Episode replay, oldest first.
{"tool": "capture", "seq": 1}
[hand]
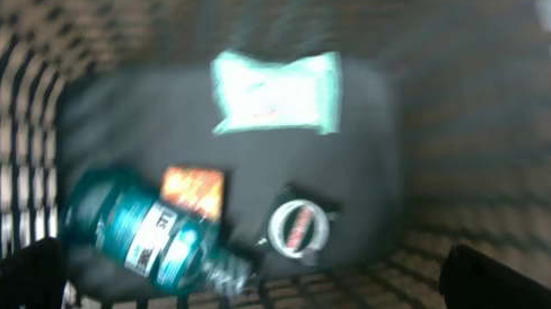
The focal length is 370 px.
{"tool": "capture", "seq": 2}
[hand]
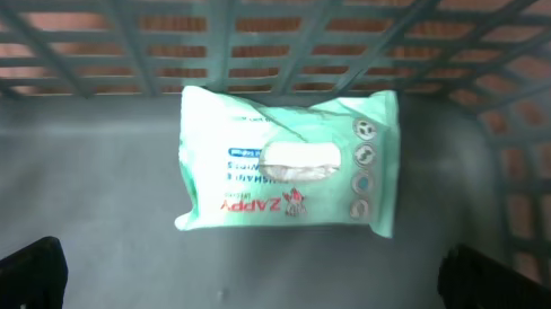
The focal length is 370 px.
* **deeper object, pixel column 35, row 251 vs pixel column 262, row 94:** Pixel column 262, row 94.
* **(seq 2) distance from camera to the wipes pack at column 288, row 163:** 20.4 cm.
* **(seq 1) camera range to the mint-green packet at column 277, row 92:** 38.3 cm.
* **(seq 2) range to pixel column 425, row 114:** 25.0 cm.
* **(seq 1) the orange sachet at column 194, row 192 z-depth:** 34.6 cm.
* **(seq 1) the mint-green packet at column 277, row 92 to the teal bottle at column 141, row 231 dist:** 18.9 cm.
